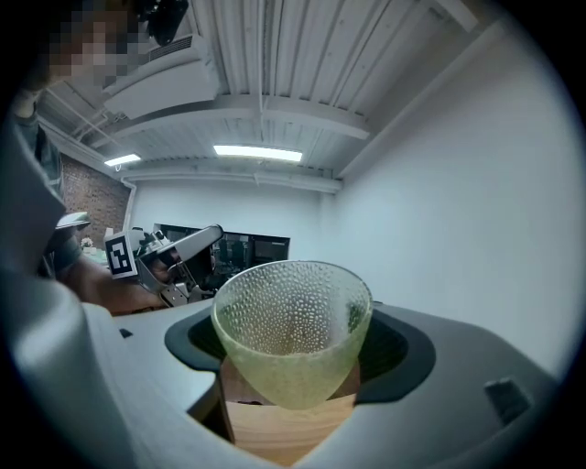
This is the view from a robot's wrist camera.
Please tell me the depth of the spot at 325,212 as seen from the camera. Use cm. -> Roughly 263.4 cm
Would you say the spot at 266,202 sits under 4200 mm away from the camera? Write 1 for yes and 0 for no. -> 1
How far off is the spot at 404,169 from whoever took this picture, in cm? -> Roughly 99.3 cm
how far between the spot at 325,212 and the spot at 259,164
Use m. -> Roughly 1.575 m
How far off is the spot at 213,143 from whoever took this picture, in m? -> Roughly 2.050 m
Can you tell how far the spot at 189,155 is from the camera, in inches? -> Roughly 92.8 in
